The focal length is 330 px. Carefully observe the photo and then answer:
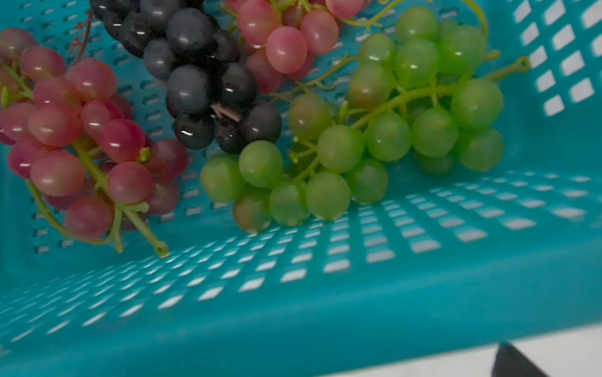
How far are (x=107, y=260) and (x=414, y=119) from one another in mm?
165

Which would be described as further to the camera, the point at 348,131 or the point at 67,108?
the point at 67,108

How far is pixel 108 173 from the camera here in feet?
0.54

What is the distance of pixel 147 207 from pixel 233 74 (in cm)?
7.0

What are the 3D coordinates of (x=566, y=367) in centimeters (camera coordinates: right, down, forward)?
(11.8, 7.4, 14.0)

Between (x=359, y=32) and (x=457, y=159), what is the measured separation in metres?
0.07

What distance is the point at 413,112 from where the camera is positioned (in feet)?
0.46

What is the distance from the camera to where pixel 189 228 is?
168mm

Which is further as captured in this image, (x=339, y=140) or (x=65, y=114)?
(x=65, y=114)

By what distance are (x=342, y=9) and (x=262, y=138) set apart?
0.222 feet

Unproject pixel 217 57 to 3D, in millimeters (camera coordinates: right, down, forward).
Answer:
(-37, -54, 151)

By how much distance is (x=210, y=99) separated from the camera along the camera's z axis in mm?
145

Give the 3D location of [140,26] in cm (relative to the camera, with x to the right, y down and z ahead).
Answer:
(-7.2, -6.8, 15.6)

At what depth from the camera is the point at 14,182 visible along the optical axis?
0.637 feet

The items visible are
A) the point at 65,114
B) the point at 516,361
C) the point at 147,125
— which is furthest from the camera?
the point at 147,125

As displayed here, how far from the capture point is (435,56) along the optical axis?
0.431 ft

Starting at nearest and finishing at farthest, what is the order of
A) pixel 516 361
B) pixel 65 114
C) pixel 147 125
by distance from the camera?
pixel 516 361 → pixel 65 114 → pixel 147 125

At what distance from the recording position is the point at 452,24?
0.14 m

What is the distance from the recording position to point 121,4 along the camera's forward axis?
16.0cm

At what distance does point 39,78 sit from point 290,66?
0.12 meters

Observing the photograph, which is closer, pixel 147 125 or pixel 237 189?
pixel 237 189

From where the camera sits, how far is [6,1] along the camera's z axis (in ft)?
0.68

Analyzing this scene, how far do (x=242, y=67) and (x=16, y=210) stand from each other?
15.0cm
